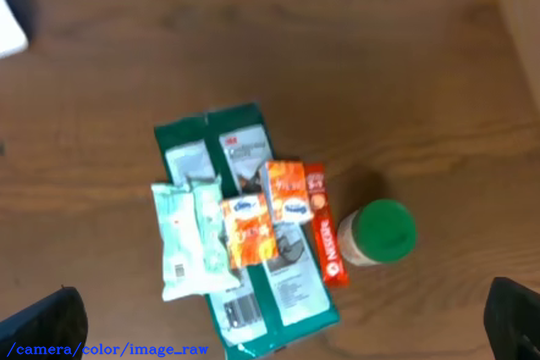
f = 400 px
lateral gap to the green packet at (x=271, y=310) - Left: 0.008 meters
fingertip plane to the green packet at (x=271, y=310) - 0.272 meters
